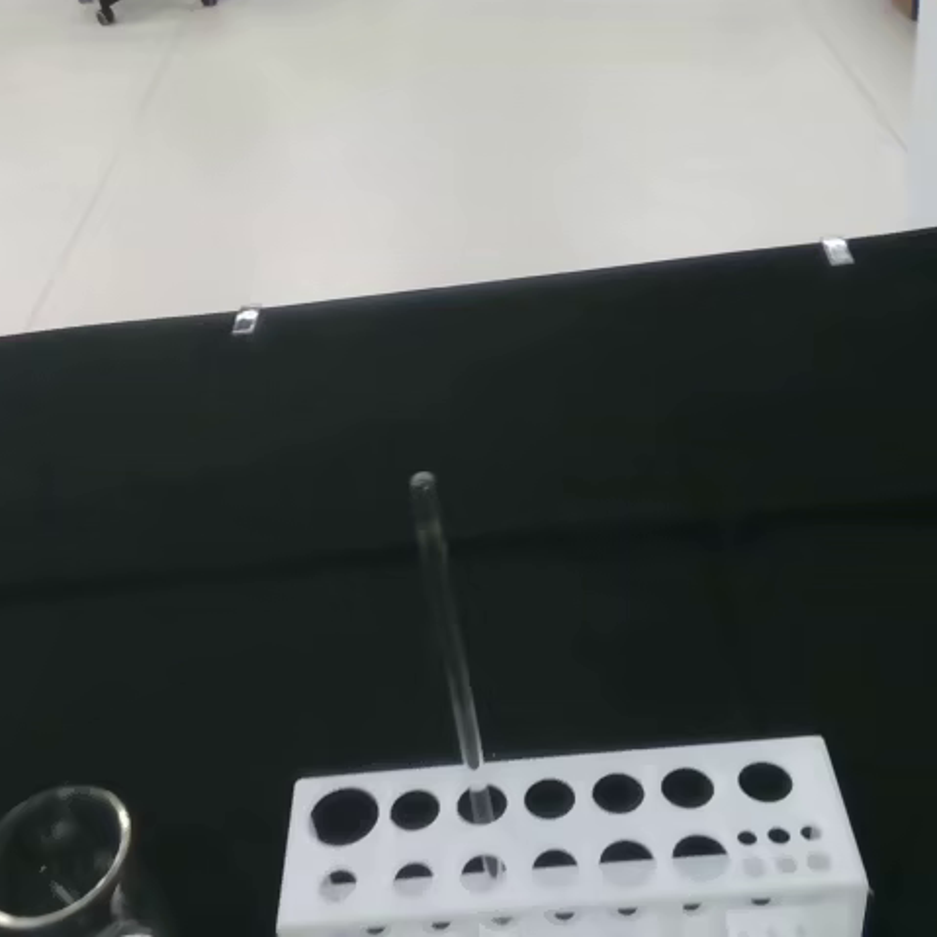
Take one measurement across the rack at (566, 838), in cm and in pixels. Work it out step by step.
True span ~ 22.8 cm
Edges: (288, 836), (853, 836)
Apparent span = 853 - 288 = 565 px
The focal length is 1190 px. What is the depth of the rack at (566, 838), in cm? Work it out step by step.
Depth = focal length * true span / apparent span = 1190 * 22.8 / 565 = 48.0 cm
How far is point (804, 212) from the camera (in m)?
2.485
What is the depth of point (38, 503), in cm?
86.4
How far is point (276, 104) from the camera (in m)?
3.323
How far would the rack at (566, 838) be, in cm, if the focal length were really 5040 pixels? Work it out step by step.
Depth = focal length * true span / apparent span = 5040 * 22.8 / 565 = 203.4 cm
